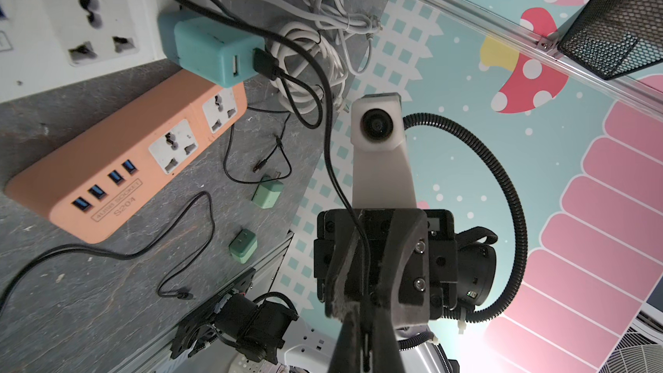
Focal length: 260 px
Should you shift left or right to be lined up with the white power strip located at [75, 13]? left
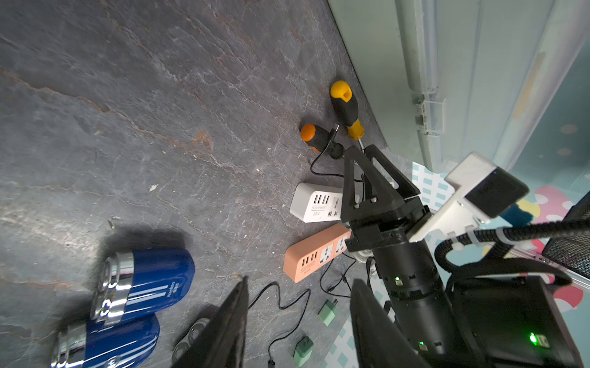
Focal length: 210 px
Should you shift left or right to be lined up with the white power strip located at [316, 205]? right
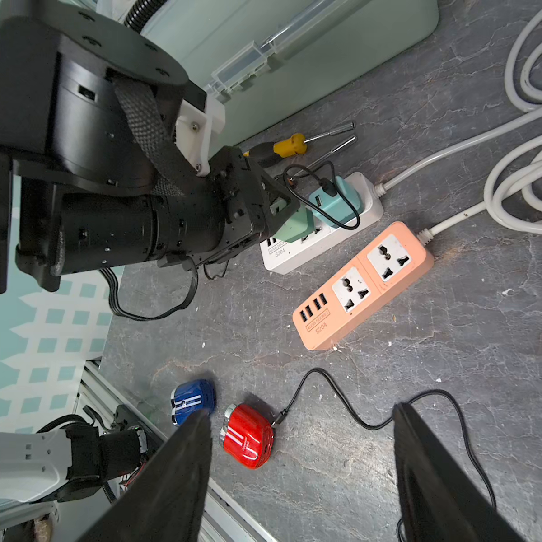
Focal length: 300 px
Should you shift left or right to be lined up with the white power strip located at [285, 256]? left
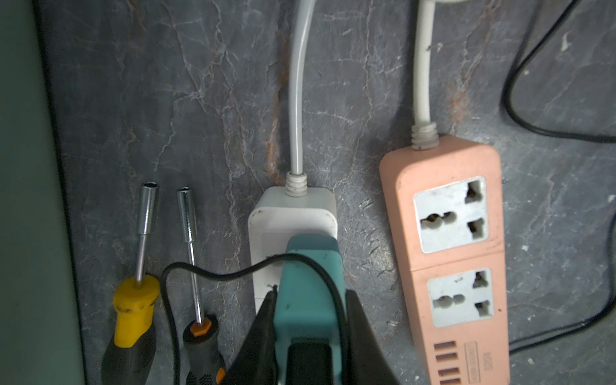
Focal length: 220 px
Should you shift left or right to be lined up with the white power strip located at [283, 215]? left
